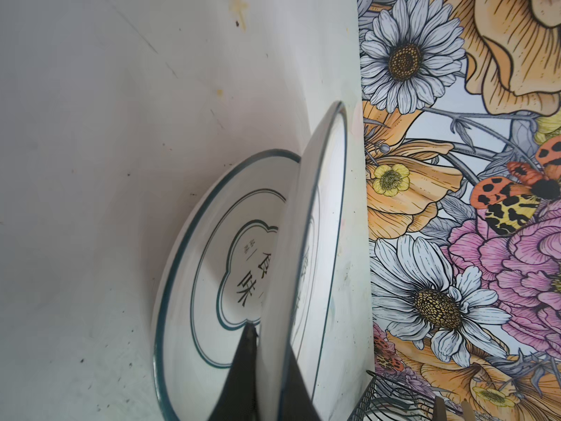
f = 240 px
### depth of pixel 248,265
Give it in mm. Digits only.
162

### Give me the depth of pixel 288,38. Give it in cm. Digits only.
19.4

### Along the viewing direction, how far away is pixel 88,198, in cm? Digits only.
9.2

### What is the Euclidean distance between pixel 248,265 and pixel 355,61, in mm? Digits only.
307

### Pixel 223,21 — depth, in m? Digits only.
0.137

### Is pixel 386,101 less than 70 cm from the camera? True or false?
true

